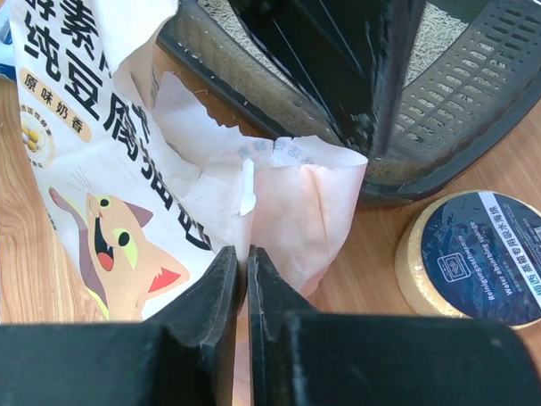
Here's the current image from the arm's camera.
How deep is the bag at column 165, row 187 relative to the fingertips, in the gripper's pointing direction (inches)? Roughly 1.3 inches.
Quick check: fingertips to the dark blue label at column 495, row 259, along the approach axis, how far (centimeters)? It's 6.2 centimeters.
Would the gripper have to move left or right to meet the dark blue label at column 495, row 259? Right, judging by the image.
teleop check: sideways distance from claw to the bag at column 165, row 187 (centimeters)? Estimate: 2.8 centimeters left.
